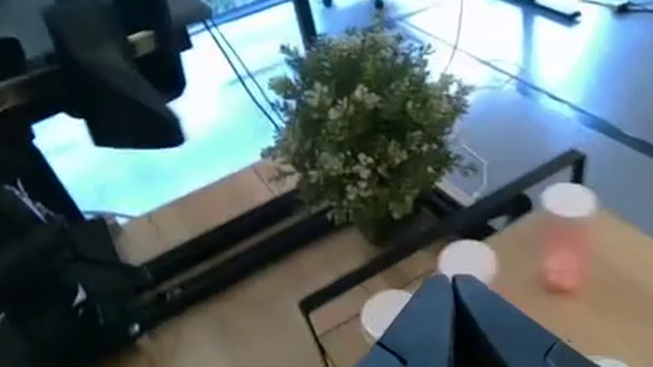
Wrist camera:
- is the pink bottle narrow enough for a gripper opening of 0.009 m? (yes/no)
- no
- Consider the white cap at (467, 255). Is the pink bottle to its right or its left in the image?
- right
